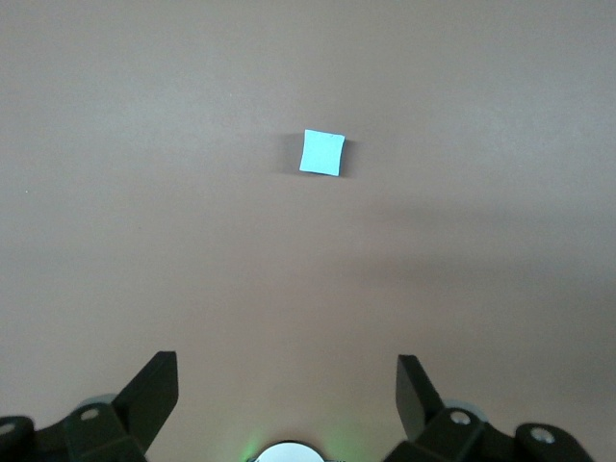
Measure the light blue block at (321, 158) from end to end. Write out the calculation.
Real size ≈ 5.6 cm
Endpoints: (319, 172), (325, 133)
Apparent size = √((325 − 319)² + (172 − 133)²) = 39 px
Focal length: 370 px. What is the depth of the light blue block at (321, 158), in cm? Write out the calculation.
Distance = focal length × real size ÷ apparent size = 370 × 5.6 ÷ 39 = 53.1 cm
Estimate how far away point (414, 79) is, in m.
0.572
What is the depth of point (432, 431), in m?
0.100
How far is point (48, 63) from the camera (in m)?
0.575
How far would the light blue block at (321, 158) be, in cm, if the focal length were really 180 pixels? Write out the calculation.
Distance = focal length × real size ÷ apparent size = 180 × 5.6 ÷ 39 = 25.8 cm
